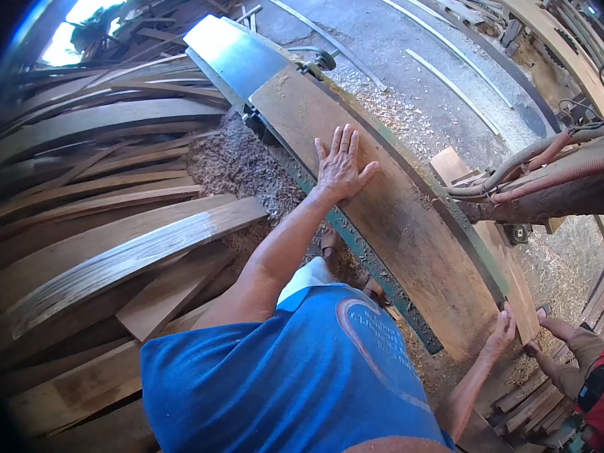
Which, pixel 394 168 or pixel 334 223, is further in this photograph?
pixel 334 223

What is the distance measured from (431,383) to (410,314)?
1212 millimetres

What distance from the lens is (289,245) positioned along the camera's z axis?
0.383 metres

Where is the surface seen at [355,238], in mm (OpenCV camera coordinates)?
(143, 32, 604)

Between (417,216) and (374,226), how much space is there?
0.097 meters

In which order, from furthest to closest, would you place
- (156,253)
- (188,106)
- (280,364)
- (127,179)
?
1. (188,106)
2. (127,179)
3. (156,253)
4. (280,364)

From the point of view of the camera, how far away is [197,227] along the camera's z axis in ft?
3.642

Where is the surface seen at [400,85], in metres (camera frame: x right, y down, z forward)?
(0.616, -0.927, 1.208)

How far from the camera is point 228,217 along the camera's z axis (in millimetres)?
1247

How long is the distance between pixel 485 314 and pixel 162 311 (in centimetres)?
106.9

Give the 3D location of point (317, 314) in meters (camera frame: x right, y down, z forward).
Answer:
(0.019, 0.110, 0.277)

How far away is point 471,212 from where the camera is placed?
1.972 ft

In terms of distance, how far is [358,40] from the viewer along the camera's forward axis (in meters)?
1.291

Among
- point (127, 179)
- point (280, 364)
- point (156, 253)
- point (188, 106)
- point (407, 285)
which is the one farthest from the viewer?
point (188, 106)

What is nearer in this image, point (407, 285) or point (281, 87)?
point (407, 285)

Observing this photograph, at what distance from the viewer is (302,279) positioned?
2.293ft

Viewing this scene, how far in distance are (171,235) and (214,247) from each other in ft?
1.140

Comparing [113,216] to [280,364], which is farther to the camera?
[113,216]

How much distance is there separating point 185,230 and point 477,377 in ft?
4.122

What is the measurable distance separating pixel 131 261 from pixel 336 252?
1.049 metres

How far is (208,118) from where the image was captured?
147.0cm

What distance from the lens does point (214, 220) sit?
46.48 inches

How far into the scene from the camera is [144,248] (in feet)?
2.841
